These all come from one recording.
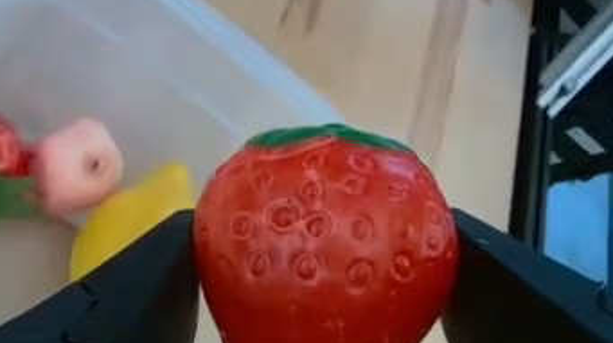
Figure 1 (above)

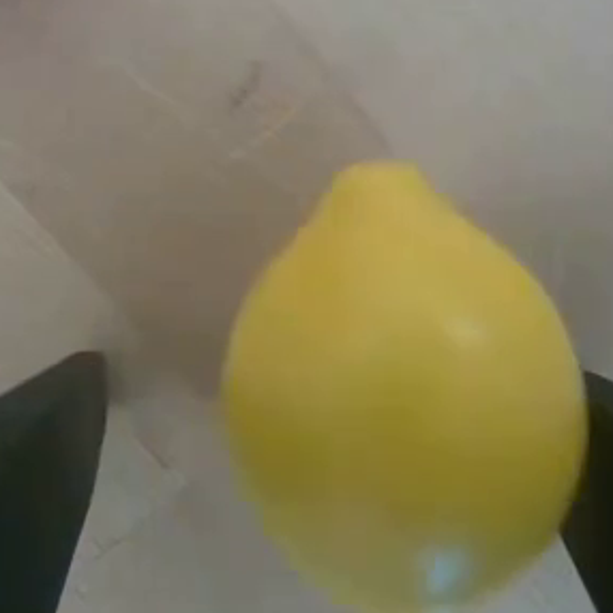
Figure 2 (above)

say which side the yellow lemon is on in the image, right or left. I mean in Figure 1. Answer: left
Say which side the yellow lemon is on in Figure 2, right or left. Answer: right
